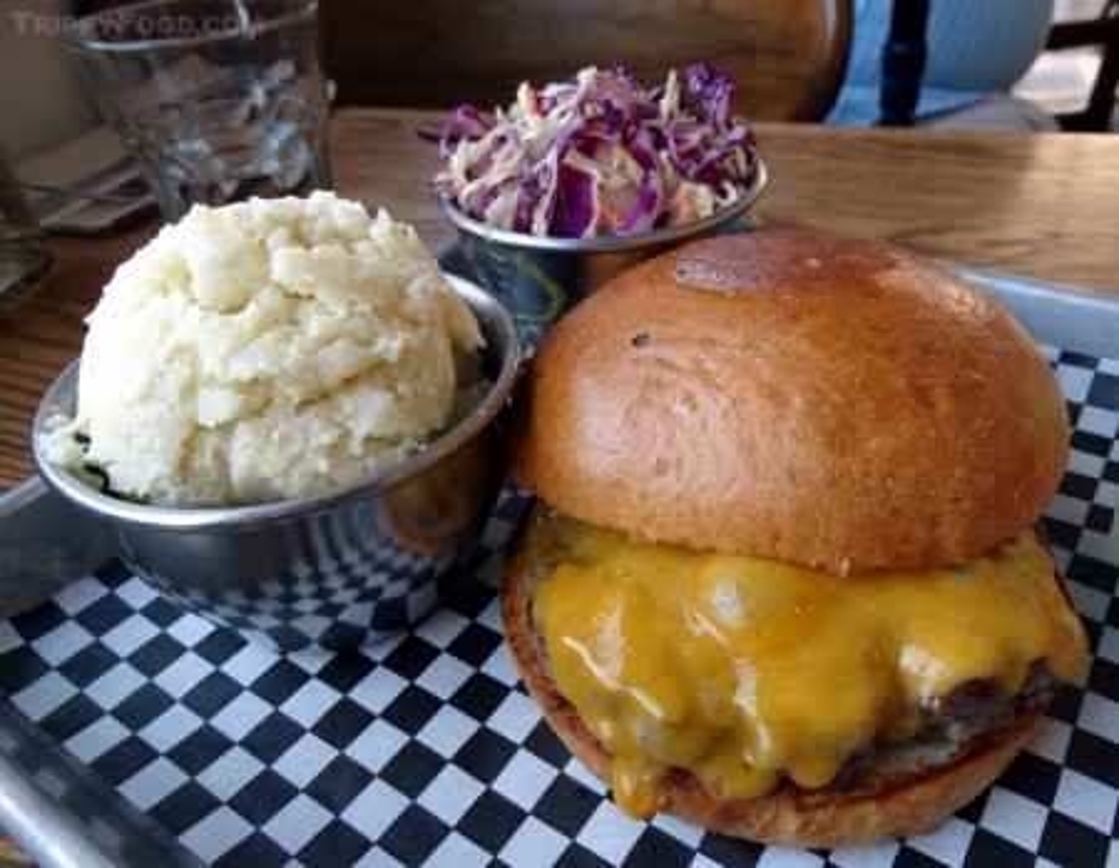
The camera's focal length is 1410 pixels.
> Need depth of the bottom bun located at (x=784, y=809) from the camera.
Looks like 26.5 cm.
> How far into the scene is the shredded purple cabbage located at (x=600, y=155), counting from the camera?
39.3 cm from the camera.
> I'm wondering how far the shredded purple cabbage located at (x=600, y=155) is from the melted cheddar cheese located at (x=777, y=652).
Roughly 17.8 cm.
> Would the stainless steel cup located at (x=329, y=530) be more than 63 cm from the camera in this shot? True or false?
false
